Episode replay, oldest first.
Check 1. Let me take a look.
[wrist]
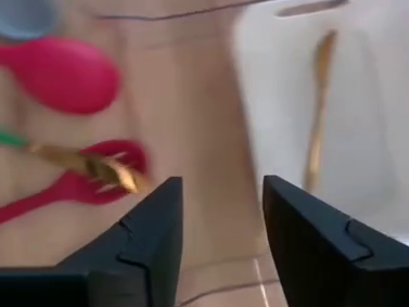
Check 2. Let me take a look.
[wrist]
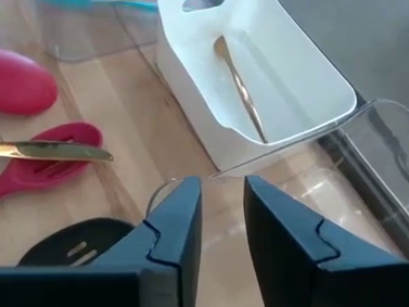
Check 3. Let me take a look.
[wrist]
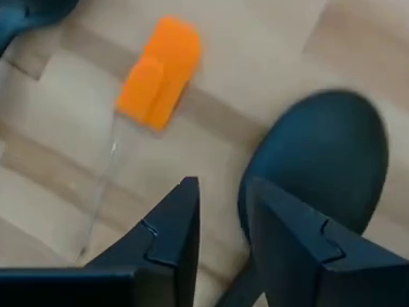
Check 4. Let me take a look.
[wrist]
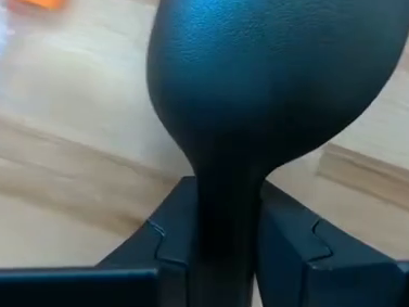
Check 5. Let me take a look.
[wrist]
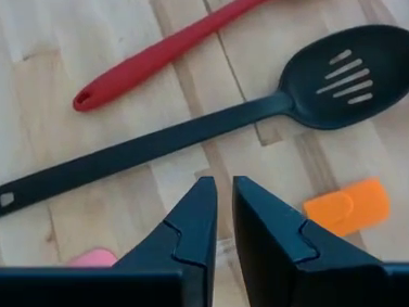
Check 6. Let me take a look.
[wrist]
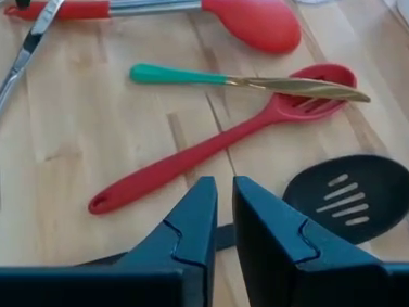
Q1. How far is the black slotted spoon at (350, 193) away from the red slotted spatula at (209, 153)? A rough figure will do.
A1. Looks like 12 centimeters.

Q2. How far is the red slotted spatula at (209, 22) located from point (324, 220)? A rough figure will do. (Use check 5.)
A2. approx 18 centimeters

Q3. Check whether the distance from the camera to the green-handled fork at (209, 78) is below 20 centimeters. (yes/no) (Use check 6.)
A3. no

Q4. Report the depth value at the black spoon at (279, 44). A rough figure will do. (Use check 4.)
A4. Depth: 8 centimeters.

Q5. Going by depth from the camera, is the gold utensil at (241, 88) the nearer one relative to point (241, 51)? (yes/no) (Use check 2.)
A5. yes

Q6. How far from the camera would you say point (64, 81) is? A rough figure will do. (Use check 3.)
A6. I'd estimate 21 centimeters.

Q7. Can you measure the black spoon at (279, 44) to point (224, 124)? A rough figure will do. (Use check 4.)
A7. Around 2 centimeters, point to point.

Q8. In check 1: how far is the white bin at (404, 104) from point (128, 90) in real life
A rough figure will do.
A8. Roughly 25 centimeters in a straight line.

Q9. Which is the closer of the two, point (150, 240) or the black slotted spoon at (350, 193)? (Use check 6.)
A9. That's point (150, 240).

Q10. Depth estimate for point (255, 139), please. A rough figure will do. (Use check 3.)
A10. 20 centimeters.

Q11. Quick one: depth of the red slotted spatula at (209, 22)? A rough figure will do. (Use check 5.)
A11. Maybe 28 centimeters.

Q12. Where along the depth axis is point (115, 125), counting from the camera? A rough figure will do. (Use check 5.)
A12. Looks like 29 centimeters.

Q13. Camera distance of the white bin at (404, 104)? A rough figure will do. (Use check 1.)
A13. Roughly 30 centimeters from the viewpoint.

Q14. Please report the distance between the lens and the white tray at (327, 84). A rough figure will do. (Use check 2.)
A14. Its depth is about 36 centimeters.

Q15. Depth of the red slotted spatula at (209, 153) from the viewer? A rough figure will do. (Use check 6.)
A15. Around 32 centimeters.

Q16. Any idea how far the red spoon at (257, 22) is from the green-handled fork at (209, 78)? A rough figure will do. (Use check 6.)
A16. Straight line: 7 centimeters.

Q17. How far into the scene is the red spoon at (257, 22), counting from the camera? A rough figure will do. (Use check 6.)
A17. 34 centimeters, roughly.

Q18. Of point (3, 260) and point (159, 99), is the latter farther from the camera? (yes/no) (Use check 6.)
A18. yes

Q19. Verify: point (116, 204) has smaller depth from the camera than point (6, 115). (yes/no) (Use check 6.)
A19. yes

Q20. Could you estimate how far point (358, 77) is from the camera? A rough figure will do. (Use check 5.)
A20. Depth: 27 centimeters.

